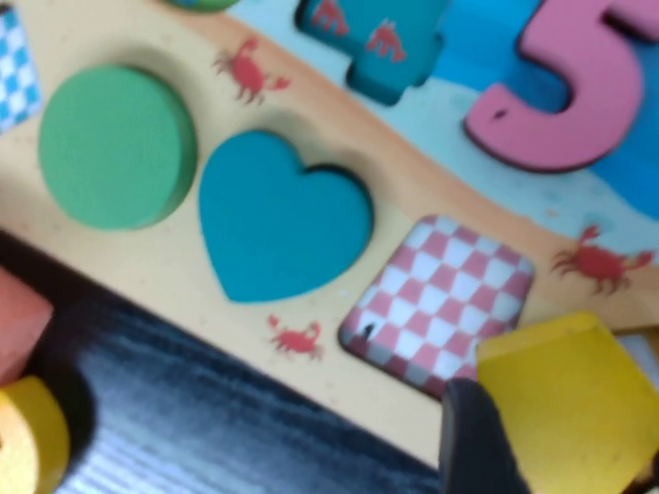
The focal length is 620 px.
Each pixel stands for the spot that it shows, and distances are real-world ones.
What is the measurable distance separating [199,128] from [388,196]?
0.03 metres

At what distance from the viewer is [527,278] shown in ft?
0.30

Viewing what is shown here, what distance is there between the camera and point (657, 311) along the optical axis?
0.09 meters

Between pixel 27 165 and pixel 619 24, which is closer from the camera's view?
pixel 619 24

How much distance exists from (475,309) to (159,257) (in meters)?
0.05

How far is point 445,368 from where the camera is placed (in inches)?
3.76

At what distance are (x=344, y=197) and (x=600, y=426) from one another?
0.05m

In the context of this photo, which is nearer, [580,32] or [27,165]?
[580,32]

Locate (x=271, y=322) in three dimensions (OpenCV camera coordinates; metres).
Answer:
(-0.008, 0.011, 0.098)

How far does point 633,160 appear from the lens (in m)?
0.08

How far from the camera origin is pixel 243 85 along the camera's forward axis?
0.296ft

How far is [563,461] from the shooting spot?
0.279 ft

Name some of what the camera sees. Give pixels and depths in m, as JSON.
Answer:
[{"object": "green circle", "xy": [113, 144], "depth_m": 0.090}, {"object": "yellow pentagon", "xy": [566, 407], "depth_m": 0.085}]

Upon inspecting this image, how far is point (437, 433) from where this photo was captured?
98 mm

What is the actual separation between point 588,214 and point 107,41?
0.241ft

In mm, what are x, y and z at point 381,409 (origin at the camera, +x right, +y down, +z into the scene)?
(9, 24, 98)

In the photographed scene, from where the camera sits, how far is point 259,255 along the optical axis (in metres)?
0.09
